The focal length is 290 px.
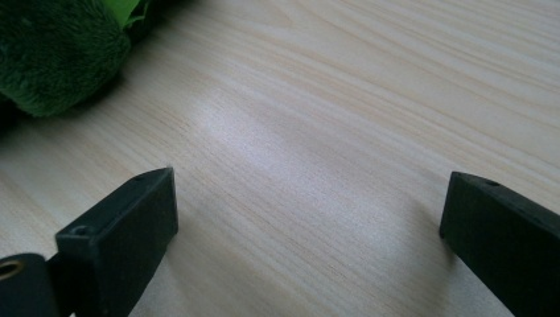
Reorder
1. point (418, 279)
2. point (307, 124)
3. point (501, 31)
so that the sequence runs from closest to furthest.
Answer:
point (418, 279)
point (307, 124)
point (501, 31)

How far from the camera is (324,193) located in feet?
0.348

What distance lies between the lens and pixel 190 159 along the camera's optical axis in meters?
0.112

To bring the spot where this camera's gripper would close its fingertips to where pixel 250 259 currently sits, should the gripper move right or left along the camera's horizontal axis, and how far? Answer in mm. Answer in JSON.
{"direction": "left", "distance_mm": 19}

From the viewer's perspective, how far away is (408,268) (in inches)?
3.70

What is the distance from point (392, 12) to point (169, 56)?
0.118m

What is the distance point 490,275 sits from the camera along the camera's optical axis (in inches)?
2.73

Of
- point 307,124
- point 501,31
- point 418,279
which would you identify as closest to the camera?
point 418,279

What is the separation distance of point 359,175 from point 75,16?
11.9cm

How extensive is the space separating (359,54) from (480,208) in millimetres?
92

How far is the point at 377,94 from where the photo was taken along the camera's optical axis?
0.416 feet

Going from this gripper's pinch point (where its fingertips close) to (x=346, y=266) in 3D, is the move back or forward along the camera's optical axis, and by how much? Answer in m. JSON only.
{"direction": "back", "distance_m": 0.018}

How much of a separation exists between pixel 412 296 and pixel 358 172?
0.045m

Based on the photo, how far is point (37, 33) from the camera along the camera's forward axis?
0.096 metres

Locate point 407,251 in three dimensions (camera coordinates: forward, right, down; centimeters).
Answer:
(9.6, 4.3, 3.1)

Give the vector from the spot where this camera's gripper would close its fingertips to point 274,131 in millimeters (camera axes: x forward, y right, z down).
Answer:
(6, -11, -20)

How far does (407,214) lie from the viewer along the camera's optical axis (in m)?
0.102

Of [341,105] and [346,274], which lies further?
[341,105]

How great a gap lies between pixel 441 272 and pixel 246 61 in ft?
0.381

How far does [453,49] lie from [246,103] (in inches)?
4.13

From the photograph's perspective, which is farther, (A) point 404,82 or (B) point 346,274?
(A) point 404,82

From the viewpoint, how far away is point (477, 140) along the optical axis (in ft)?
0.380

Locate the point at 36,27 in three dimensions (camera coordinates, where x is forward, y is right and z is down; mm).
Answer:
(95, -81, -44)

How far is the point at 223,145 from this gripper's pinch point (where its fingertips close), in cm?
3.4

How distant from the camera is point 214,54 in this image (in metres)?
0.138

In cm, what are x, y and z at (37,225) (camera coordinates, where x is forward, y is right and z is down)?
(10.1, -8.5, 2.3)
